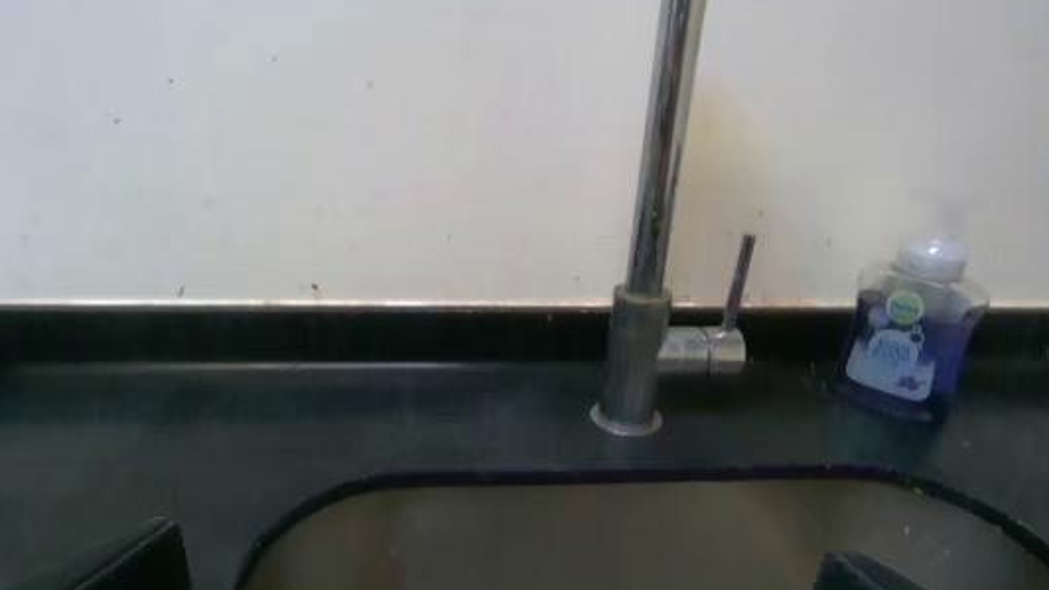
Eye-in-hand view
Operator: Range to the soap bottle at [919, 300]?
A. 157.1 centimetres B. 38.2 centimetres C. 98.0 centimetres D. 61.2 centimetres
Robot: B
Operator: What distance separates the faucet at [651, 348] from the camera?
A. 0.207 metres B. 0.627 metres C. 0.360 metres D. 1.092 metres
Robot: C
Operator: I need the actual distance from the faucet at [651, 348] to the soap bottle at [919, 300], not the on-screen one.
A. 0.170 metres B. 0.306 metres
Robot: A
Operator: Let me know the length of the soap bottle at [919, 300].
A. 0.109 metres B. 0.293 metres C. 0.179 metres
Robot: A
